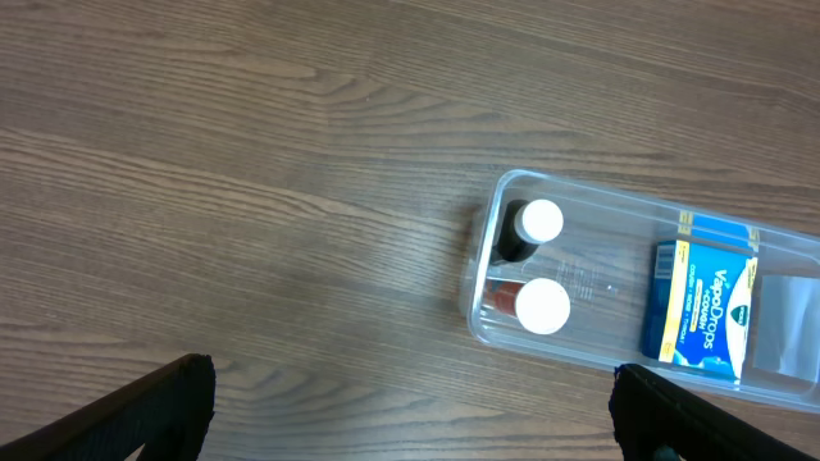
Q: how far do I still have to push forward to be even with the dark bottle
I need it in mm. Don't use digits.
A: One hundred ninety-one millimetres
Q: Say whether the container located at column 596, row 258 is less than 300 millimetres from the pincer tips. (Y/N)
A: N
Q: Sideways distance, fingertips to the blue box located at column 698, row 318, in mm? Don't use digits.
A: Right by two hundred fifty-nine millimetres
